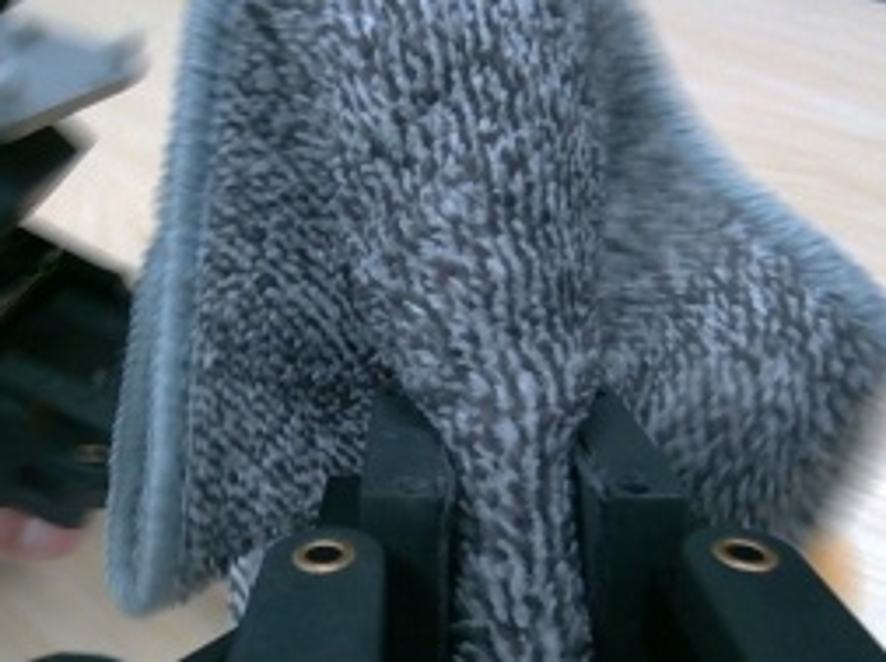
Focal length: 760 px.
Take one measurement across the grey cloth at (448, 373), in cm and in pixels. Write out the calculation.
Real size ≈ 9.4 cm
Edges: (133, 313), (852, 450)
Apparent size = √((852 − 133)² + (450 − 313)²) = 732 px
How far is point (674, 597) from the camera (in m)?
0.07
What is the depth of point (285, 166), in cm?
8.9
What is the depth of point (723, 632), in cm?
6.1
